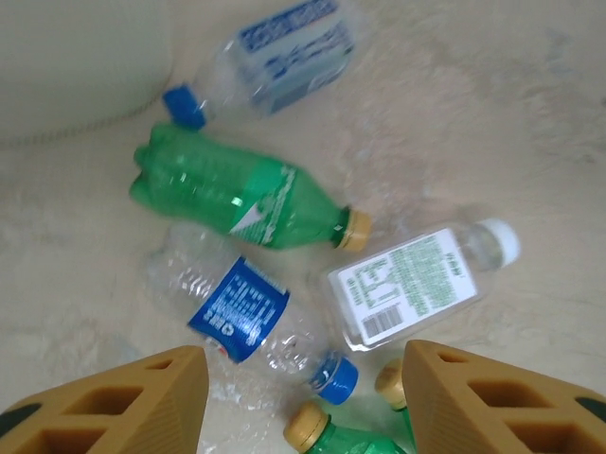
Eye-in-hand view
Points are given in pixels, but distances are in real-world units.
the spot at pixel <427, 368> ↔ the spot at pixel <298, 201> distance ... 0.168 meters
range to the spot at pixel <289, 157> ... 0.301 meters
lens-to-spot at pixel <298, 201> distance ... 0.237 meters
additional distance the spot at pixel <350, 244> beyond the spot at pixel <427, 368> ... 0.179 meters
sensor-to-spot at pixel <368, 333> distance ... 0.243 meters
measured depth of the spot at pixel <109, 104> ... 0.244 meters
direct distance the spot at pixel <368, 333>–the spot at pixel <135, 233> ... 0.179 meters
